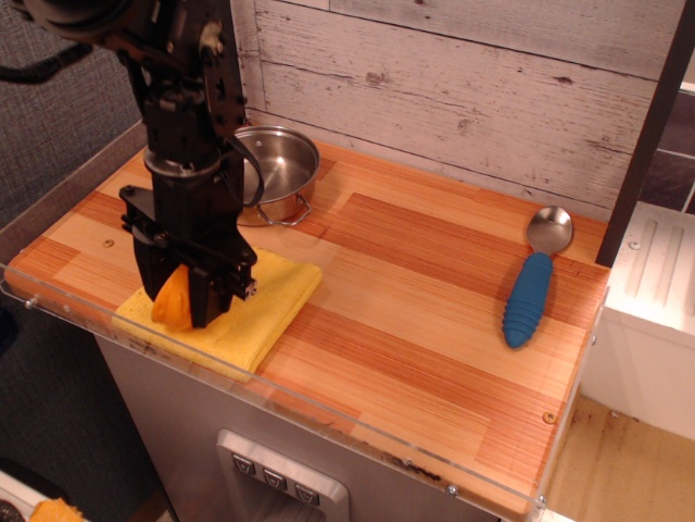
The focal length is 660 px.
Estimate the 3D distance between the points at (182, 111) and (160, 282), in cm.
13.2
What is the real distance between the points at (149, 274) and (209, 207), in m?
0.068
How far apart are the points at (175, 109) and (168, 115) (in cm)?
0.6
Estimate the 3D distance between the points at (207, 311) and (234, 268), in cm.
3.0
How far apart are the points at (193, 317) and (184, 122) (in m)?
0.123
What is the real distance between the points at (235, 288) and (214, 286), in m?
0.013
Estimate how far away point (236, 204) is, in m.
0.386
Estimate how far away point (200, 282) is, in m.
0.368
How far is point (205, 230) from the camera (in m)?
0.372
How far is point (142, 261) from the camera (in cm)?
39.5
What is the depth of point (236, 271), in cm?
37.5
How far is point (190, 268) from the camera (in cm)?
38.5
